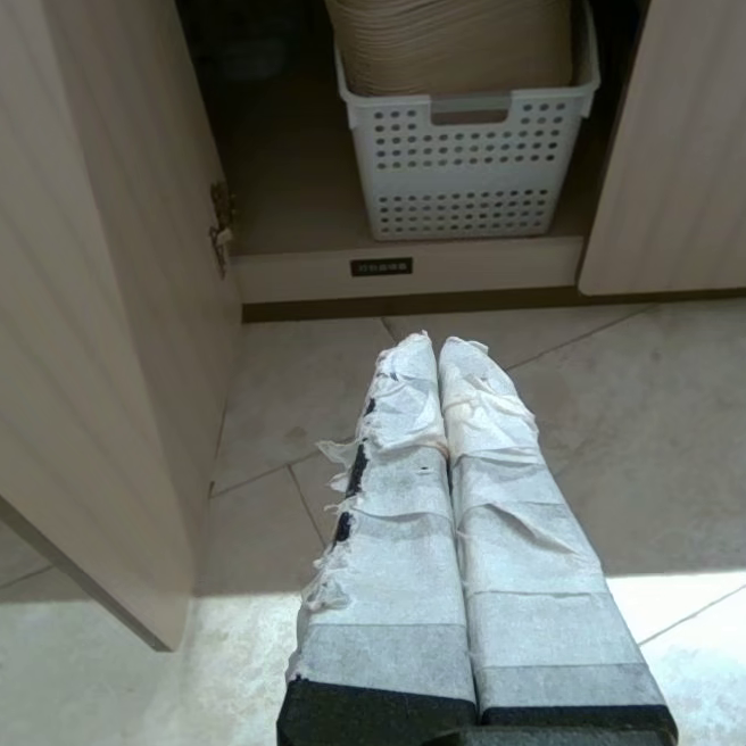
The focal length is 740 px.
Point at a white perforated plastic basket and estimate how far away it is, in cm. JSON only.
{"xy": [461, 154], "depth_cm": 78.8}
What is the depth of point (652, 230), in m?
0.791
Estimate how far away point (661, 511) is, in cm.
78.0
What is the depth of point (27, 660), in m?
0.724
